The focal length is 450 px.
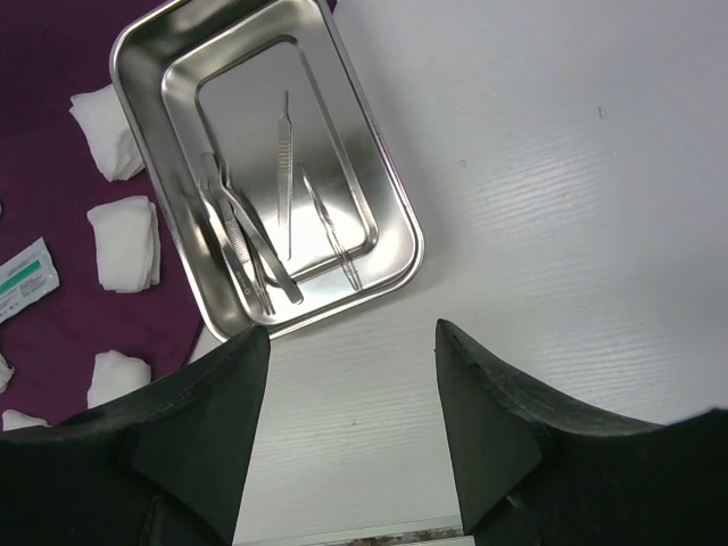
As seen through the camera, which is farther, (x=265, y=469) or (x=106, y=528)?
(x=265, y=469)

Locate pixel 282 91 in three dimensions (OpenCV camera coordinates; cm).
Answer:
(-6.2, -13.6, 33.1)

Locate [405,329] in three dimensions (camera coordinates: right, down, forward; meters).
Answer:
(0.028, 0.038, 0.321)

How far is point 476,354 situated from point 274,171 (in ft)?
0.856

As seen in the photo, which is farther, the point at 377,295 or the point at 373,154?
the point at 373,154

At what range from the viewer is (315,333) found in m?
0.338

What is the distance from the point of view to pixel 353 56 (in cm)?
32.3

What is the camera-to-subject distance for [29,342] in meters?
0.398

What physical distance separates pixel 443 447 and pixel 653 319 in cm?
16.3

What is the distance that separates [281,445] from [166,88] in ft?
0.960

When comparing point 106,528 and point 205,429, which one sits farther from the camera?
point 205,429

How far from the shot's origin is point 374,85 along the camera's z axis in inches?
12.58

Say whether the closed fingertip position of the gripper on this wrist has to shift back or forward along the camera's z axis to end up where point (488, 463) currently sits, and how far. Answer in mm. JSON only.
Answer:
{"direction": "back", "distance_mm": 63}

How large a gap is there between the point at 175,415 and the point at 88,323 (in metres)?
0.366

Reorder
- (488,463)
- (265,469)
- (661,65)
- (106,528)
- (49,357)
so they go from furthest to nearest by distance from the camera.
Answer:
1. (49,357)
2. (265,469)
3. (661,65)
4. (488,463)
5. (106,528)

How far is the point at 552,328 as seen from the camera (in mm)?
297

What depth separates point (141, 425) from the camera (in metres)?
0.068

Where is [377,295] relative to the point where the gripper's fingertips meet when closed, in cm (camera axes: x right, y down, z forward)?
(1.2, -0.7, 13.3)

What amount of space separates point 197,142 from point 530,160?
0.246 metres

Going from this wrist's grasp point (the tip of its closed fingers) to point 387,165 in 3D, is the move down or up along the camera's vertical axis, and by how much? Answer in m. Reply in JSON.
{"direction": "up", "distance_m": 0.089}

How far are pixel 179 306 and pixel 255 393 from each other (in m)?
0.254

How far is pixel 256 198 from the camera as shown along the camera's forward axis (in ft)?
1.109

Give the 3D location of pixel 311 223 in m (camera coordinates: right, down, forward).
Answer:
(-0.040, -0.039, 0.330)

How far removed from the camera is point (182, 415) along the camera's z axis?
8.1 centimetres

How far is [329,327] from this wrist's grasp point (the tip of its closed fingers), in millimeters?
188

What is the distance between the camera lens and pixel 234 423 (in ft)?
0.364

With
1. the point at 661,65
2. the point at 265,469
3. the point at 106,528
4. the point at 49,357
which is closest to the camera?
the point at 106,528
